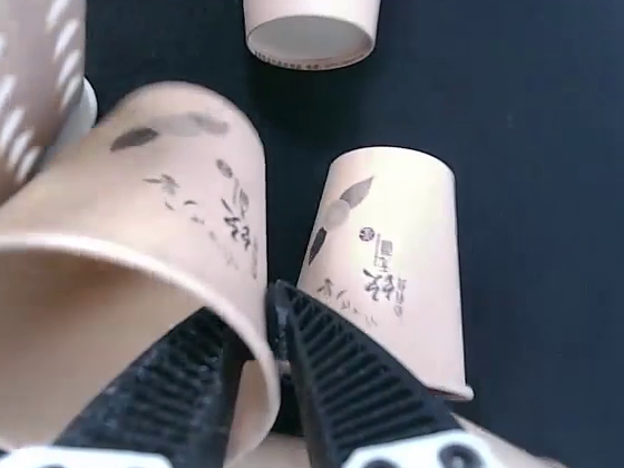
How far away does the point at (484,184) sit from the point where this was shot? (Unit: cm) roughly 26.8 centimetres
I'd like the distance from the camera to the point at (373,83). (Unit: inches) roughly 9.8 inches
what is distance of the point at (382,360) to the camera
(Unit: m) roughly 0.102 metres
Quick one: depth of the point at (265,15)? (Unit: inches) roughly 7.3 inches
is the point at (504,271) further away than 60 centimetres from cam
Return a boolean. false
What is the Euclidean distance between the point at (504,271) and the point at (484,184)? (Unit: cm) roughly 4.7 centimetres
